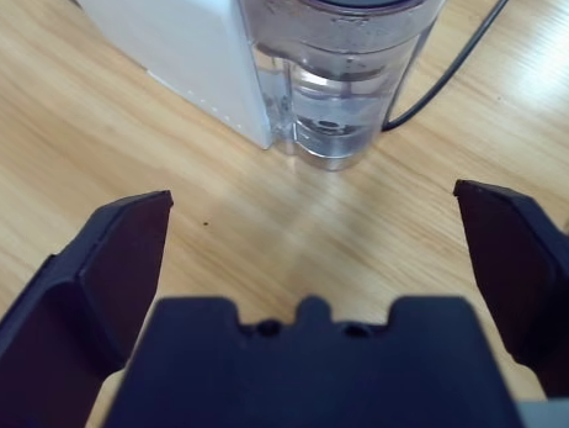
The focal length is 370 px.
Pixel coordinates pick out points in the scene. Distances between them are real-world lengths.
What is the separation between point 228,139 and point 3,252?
18.8 centimetres

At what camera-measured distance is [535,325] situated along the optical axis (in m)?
0.076

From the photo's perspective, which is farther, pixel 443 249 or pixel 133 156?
pixel 133 156

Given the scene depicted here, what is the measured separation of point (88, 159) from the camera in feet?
0.992

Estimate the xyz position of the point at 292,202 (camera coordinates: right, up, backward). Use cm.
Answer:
(0.6, 0.9, -28.3)

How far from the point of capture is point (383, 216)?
0.275m

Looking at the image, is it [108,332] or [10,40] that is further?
[10,40]

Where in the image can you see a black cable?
(496,14)

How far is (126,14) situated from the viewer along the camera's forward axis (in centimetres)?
23.3

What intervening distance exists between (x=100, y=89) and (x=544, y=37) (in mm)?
386

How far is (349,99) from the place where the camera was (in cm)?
18.2

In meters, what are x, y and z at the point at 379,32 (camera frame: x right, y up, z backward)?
(0.035, 0.066, -0.131)

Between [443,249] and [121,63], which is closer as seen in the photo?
[443,249]

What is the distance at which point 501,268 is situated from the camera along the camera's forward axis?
3.52 inches

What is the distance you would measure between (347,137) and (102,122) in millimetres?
205

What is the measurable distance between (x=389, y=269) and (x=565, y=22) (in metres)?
0.276

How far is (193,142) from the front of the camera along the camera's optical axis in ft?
0.985

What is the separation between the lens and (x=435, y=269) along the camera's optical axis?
0.263 meters
